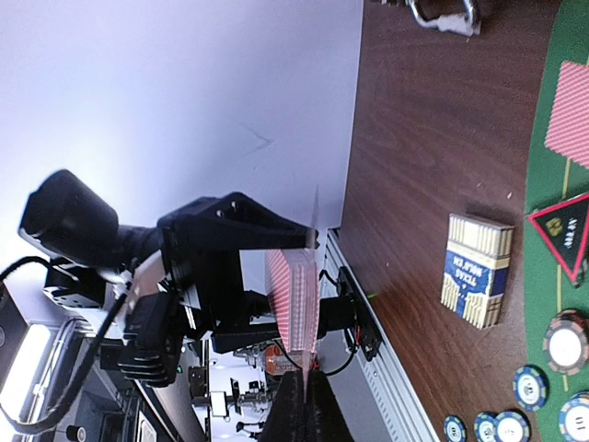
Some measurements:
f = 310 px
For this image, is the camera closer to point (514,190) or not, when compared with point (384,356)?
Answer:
yes
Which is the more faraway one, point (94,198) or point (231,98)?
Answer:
point (231,98)
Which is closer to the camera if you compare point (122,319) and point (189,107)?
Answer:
point (122,319)
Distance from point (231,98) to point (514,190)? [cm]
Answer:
48.3
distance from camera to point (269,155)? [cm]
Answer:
60.4
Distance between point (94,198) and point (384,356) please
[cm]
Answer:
44.9
